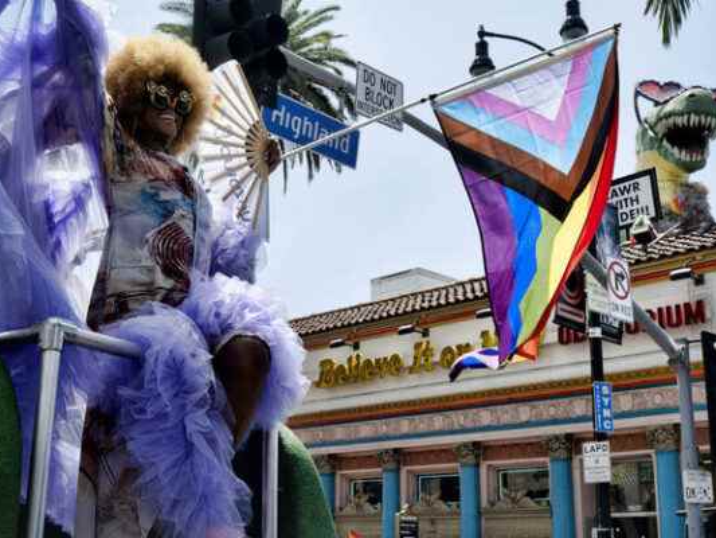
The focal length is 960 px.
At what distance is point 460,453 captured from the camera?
21.4 m

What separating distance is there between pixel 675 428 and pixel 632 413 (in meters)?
0.89

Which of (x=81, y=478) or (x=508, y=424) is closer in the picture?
(x=81, y=478)

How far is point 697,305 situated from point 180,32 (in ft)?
41.9

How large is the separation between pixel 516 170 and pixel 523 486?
1548 cm

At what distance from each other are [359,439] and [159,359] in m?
21.8

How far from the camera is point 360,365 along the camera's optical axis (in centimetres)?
2400

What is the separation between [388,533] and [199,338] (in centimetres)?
2087

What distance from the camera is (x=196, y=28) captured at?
5.40 m

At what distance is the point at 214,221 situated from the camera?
3.05 meters

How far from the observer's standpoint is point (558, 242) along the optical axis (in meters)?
6.24

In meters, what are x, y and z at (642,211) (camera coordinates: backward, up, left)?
(-15.82, 0.93, -4.65)

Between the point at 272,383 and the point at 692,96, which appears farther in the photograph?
the point at 692,96

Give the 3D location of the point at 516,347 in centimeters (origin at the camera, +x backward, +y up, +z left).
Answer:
(-610, -50, -100)

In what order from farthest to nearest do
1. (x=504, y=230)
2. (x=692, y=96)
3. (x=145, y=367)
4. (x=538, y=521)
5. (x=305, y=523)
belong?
(x=692, y=96) > (x=538, y=521) > (x=504, y=230) > (x=305, y=523) > (x=145, y=367)

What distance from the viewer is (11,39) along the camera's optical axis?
7.77ft

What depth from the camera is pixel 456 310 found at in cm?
2213

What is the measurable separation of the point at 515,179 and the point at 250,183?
339 cm

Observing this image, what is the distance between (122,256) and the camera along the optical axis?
2.68 metres

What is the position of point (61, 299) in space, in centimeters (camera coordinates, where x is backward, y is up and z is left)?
(-221, -7, 69)

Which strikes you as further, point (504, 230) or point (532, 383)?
point (532, 383)

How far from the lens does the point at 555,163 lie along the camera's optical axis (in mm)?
6336

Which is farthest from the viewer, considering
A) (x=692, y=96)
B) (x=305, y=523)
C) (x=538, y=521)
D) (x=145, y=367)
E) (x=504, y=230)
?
(x=692, y=96)
